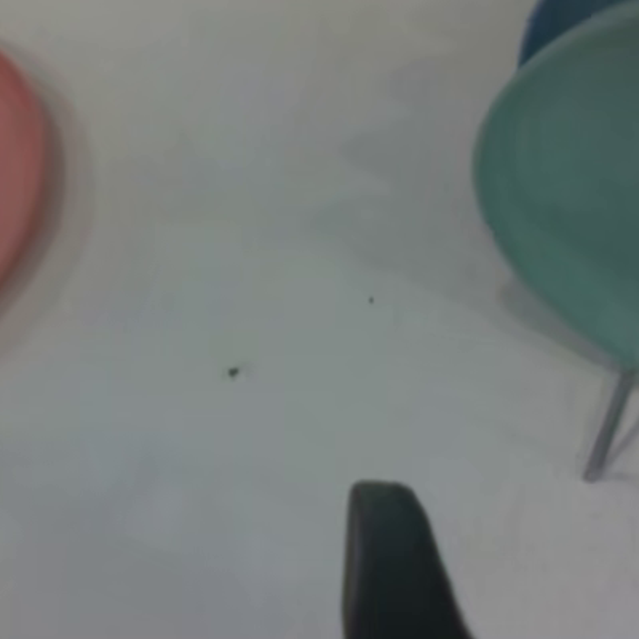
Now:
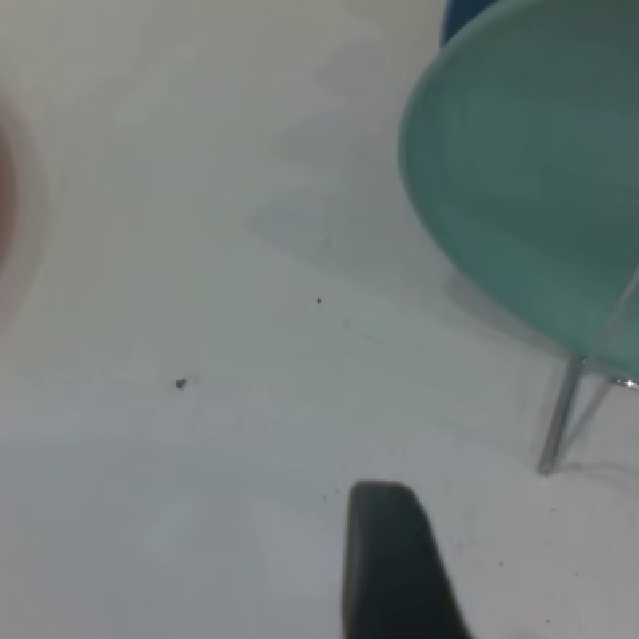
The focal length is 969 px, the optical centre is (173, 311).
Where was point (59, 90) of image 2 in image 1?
[120, 79]
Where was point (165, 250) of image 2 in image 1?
[217, 241]
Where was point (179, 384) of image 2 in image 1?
[232, 372]
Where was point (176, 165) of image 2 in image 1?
[233, 159]
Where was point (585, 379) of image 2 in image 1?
[636, 392]
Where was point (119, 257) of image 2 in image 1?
[170, 246]
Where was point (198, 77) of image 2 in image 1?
[259, 74]
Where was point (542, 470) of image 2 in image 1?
[587, 478]
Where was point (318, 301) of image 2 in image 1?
[369, 300]
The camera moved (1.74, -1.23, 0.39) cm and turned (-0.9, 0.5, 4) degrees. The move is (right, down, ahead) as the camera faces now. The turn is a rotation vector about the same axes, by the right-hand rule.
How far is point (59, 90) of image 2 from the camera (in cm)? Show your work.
Same point in image 1: (120, 79)
Lens distortion: small
With the camera's turn undone = (120, 79) rotated by (0.9, -0.5, -4) degrees = (95, 67)
Disparity in x = 95 − 59 = 36 px
Pixels from centre = 95 − 173 = -78 px
Depth = (focal length × move right − pixels from centre × move ahead) ÷ disparity = (969 × 1.74 − (-78) × 0.39) ÷ 36 = (1686.06 − (-30.42)) ÷ 36 = 1716.48 ÷ 36 = 47.7 cm
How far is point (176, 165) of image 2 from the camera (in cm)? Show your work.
Same point in image 1: (233, 159)
Lens distortion: small
With the camera's turn undone = (233, 159) rotated by (0.9, -0.5, -4) degrees = (213, 140)
Disparity in x = 213 − 176 = 37 px
Pixels from centre = 213 − 173 = 40 px
Depth = (focal length × move right − pixels from centre × move ahead) ÷ disparity = (969 × 1.74 − 40 × 0.39) ÷ 37 = (1686.06 − 15.6) ÷ 37 = 1670.46 ÷ 37 = 45.1 cm
